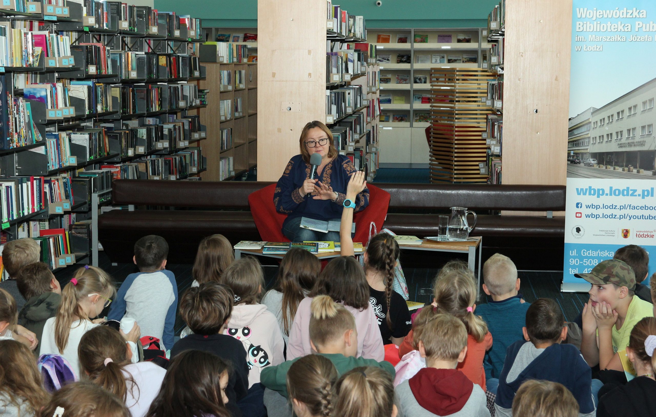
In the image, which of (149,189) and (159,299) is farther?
(149,189)

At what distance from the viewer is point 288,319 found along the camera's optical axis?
297cm

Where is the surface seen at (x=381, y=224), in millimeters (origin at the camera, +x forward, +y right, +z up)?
(4902, 399, -117)

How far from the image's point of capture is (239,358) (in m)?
2.36

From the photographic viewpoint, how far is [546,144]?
18.4ft

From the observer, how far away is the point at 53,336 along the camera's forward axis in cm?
256

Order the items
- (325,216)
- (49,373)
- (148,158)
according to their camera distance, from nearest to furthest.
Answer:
(49,373) < (325,216) < (148,158)

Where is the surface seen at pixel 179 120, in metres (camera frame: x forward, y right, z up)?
(8.70, -1.97, 1.17)

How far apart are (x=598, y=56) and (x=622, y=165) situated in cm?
78

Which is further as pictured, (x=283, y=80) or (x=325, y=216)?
(x=283, y=80)

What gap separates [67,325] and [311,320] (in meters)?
0.98

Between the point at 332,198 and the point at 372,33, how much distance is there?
9454 mm

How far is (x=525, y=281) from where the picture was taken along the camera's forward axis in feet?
17.8

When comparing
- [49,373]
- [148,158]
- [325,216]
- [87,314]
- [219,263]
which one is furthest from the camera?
[148,158]

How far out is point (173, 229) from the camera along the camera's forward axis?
18.2 feet

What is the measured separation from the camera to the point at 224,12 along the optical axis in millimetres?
12578

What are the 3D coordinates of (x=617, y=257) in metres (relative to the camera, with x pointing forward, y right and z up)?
(3.41, 1.50, -0.26)

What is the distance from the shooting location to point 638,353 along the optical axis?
212 centimetres

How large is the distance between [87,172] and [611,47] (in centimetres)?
456

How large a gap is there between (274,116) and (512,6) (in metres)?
2.21

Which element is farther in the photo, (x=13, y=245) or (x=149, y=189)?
(x=149, y=189)

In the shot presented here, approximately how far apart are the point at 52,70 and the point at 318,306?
4.25 m

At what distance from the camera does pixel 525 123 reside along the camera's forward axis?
220 inches
